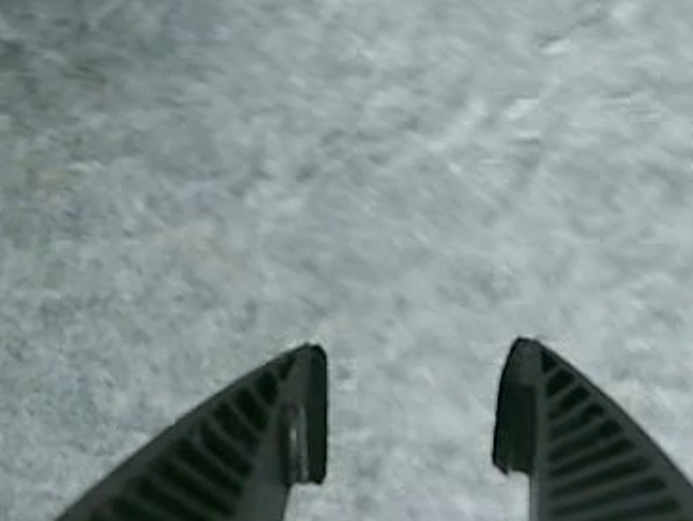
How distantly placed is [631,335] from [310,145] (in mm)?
102

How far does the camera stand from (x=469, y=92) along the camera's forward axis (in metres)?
0.23

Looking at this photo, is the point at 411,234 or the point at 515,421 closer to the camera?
the point at 515,421

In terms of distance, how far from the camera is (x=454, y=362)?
0.24 m

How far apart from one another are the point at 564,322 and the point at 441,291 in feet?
0.12

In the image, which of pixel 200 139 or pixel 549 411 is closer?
pixel 549 411

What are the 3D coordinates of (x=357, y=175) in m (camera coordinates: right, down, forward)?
(0.003, -0.023, 0.232)

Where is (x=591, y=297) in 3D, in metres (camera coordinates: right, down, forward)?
(0.067, 0.010, 0.230)

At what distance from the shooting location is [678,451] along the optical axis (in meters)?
0.23

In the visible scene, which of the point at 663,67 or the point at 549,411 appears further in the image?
the point at 663,67

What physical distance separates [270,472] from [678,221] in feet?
0.51

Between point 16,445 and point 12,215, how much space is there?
6.3 centimetres

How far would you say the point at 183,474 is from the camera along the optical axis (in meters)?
0.10

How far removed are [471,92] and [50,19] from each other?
0.376 ft

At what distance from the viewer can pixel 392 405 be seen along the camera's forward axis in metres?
0.24

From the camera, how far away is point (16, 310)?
0.25m

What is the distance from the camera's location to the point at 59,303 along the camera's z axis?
0.802ft

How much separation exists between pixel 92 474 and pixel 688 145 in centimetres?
18.7

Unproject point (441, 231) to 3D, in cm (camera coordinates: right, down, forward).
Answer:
(2.6, -0.8, 23.2)

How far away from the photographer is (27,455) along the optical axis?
25.1cm

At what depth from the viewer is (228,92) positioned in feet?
0.77
